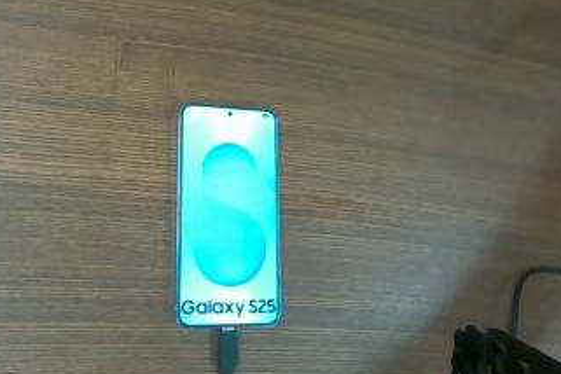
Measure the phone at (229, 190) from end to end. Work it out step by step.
True span ≈ 14.4 cm
Edges: (229, 107), (229, 324)
Span in pixels = 324 - 107 = 217 px
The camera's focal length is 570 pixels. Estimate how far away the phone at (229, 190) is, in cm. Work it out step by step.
Depth = focal length × true span / span in pixels = 570 × 14.4 / 217 = 37.8 cm
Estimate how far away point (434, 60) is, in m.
0.457
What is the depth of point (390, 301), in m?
0.408
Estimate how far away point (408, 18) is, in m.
0.457
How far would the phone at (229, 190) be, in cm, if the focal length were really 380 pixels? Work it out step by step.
Depth = focal length × true span / span in pixels = 380 × 14.4 / 217 = 25.2 cm
